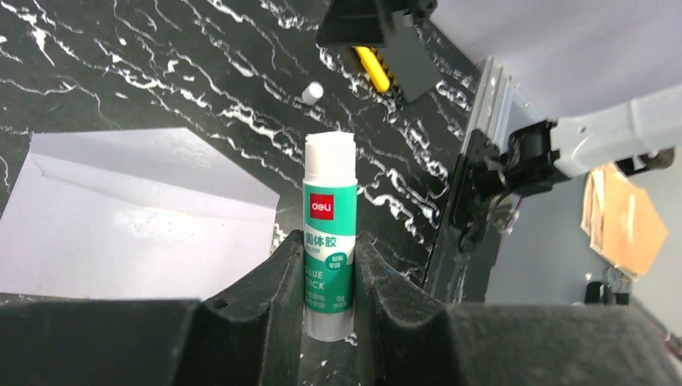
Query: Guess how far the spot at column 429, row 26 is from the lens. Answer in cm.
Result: 62.4 cm
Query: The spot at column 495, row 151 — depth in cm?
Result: 61.9 cm
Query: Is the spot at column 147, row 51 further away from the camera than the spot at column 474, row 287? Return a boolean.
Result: False
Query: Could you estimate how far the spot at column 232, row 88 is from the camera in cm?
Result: 39.6 cm
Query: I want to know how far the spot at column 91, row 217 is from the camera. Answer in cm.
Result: 29.4 cm
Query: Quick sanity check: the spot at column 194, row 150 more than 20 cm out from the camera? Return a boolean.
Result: True
